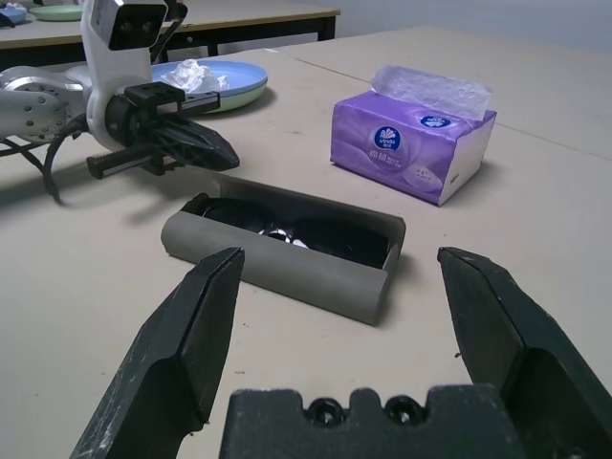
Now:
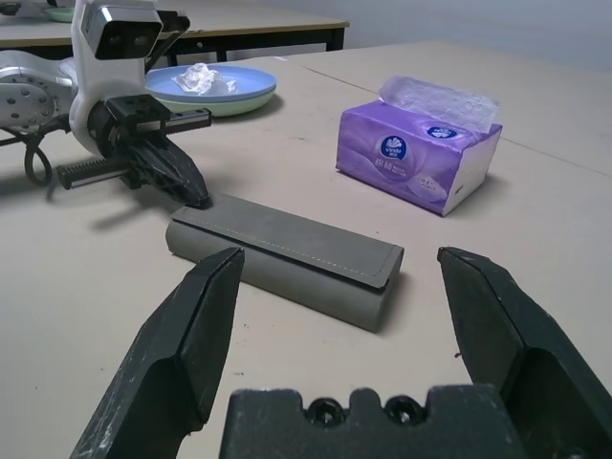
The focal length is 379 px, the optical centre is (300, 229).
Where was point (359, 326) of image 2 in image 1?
[357, 320]
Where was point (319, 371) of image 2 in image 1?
[320, 367]
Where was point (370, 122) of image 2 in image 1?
[363, 114]
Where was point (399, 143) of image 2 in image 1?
[392, 134]
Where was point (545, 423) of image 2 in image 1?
on the gripper
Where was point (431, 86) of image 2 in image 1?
[423, 75]
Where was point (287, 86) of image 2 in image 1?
[279, 79]
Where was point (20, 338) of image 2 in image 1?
[20, 345]
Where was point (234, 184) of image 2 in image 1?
hidden
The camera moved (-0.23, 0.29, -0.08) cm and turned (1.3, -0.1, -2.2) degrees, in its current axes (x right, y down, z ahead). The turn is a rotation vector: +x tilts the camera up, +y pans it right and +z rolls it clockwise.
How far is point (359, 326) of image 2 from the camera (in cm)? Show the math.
Match in image 1: (357, 320)
Lens distortion: small
With the camera's turn undone = (357, 320) rotated by (-1.3, 0.1, 2.2) degrees = (354, 331)
Shift in x = 354 - 359 = -5 px, too small to triangulate
Estimated depth ≈ 22.2 cm
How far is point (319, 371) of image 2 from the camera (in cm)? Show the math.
Match in image 1: (320, 367)
Lens distortion: small
With the camera's turn undone = (320, 367) rotated by (-1.3, 0.1, 2.2) degrees = (315, 378)
Shift in y = 378 - 371 = 7 px, too small to triangulate
Estimated depth ≈ 19.9 cm
